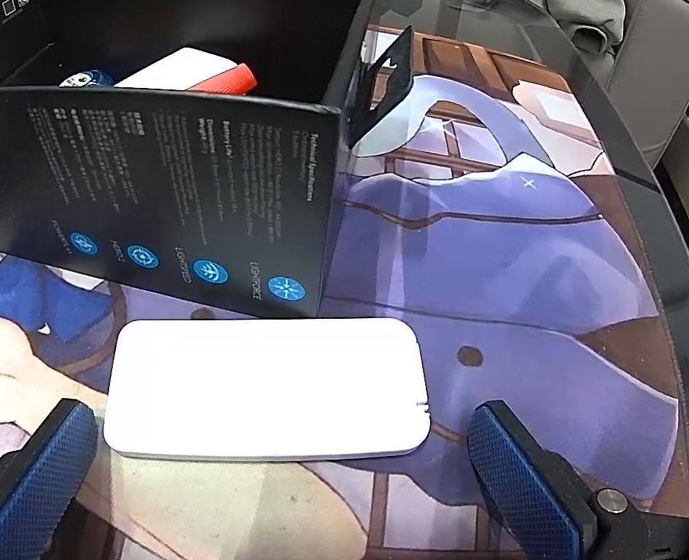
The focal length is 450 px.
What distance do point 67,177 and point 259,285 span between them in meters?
0.060

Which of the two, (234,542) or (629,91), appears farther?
(629,91)

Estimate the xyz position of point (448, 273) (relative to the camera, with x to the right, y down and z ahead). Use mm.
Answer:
(36, -2, 153)

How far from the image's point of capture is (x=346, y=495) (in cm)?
10.6

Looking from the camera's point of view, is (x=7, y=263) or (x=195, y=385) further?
(x=7, y=263)

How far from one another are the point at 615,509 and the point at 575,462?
55 millimetres

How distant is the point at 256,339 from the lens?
120mm

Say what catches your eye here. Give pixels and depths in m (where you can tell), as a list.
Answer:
- box (116, 170): 0.093 m
- flat white case (270, 390): 0.112 m
- round glass table (651, 185)
- mat (520, 287): 0.153 m

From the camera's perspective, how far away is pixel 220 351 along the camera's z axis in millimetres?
116

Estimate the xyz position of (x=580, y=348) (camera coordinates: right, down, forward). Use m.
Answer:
(0.083, 0.023, 0.141)

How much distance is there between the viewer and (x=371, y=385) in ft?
0.380

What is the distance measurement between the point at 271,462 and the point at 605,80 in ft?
2.811

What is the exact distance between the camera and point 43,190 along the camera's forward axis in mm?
103

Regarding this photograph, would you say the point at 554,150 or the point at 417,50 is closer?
the point at 554,150

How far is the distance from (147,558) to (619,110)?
0.932m

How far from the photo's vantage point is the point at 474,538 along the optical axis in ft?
0.332

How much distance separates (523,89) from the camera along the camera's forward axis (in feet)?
0.822

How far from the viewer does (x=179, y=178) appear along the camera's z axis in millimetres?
93
